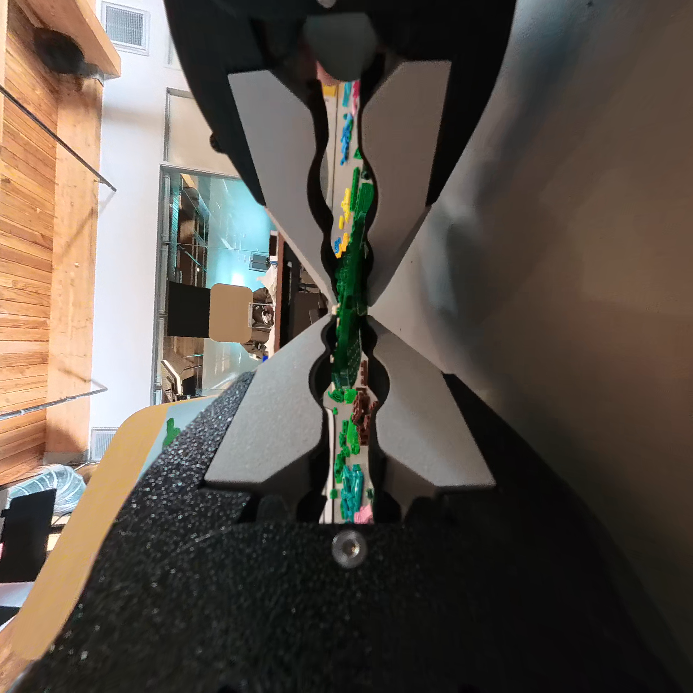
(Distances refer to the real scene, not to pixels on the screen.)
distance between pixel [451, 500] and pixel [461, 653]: 2.4 centimeters
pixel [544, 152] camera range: 9.0 centimeters
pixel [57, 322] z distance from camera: 333.3 centimeters
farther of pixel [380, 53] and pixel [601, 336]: pixel [380, 53]
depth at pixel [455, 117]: 8.9 centimeters
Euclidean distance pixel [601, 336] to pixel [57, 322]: 470.2 centimeters
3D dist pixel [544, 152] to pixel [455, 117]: 3.0 centimeters
